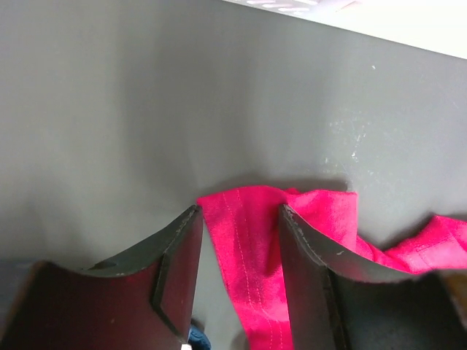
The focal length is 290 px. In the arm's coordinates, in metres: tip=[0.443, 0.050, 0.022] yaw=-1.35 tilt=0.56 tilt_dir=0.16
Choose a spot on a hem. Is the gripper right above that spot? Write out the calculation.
Hem: pixel (252, 240)
Where the gripper would land: (239, 212)
Gap right in the picture ≈ 0.006 m
Gap up in the picture ≈ -0.014 m
Picture right, in the arm's axes = (cos(yaw), sin(yaw)) = (cos(-1.35), sin(-1.35)) = (0.219, -0.976)
Picture up, in the arm's axes = (-sin(yaw), cos(yaw)) = (0.976, 0.219)
Move = gap right × picture right + gap up × picture up = 0.006 × (0.219, -0.976) + (-0.014) × (0.976, 0.219) = (-0.012, -0.009) m
New position = tip + move = (0.443, 0.050) + (-0.012, -0.009) = (0.431, 0.041) m
Length of the move = √((-0.012)² + (-0.009)²) = 0.015 m
Lined up (within 0.02 m)? 0.015 < 0.02, so yes
